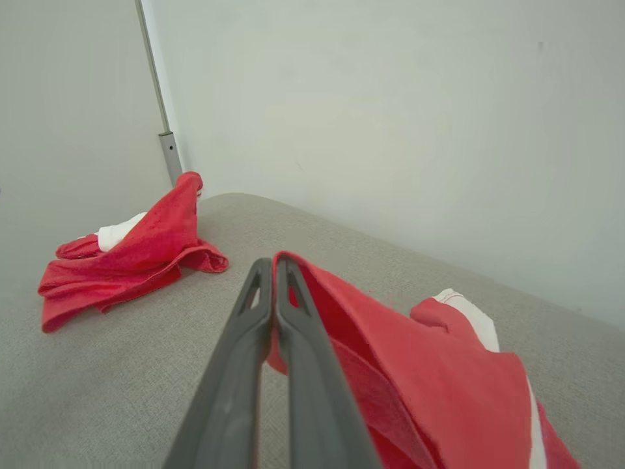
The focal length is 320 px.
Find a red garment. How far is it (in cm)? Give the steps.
Pixel: (96, 279)
Edge pixels: (42, 279), (196, 224)
Apparent size = √((196 − 42)² + (279 − 224)²) = 164 px
Physical size ≈ 19.2 cm
Depth = focal length × physical size / apparent size = 320 × 19.2 / 164 = 37.5 cm
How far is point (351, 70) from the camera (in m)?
0.53
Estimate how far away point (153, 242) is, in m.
0.36
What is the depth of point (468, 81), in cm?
41.8
